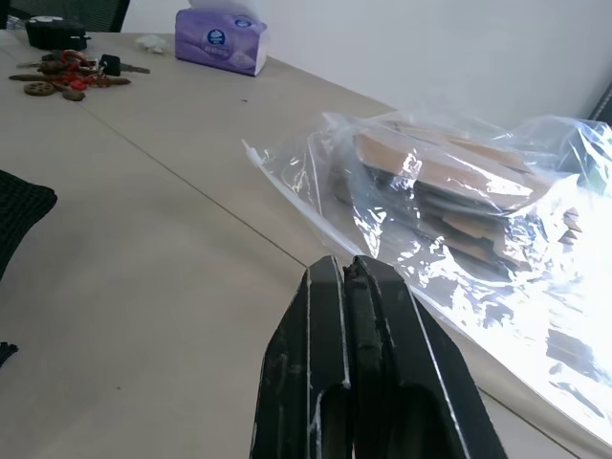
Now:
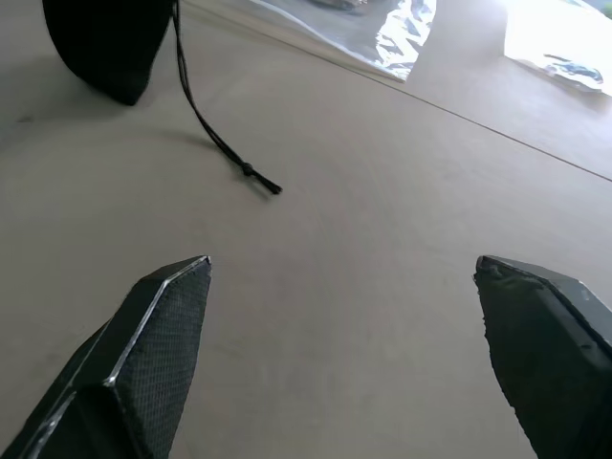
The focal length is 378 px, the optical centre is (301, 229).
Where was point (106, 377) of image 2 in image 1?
on the gripper
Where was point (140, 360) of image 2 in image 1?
on the gripper
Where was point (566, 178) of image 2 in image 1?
out of view
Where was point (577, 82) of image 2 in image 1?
out of view
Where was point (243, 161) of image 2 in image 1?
out of view
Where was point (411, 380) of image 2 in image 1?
out of view
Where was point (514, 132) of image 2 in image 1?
out of view
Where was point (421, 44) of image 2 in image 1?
out of view
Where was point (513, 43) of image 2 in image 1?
out of view
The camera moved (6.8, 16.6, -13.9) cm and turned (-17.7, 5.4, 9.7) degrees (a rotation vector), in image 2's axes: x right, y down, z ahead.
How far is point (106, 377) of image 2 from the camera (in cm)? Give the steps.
Match in image 1: it moves with the camera, so can't triangulate
Depth by eye ≈ 5.7 cm
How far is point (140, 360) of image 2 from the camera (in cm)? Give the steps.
Match in image 1: it moves with the camera, so can't triangulate
Depth by eye ≈ 6.3 cm
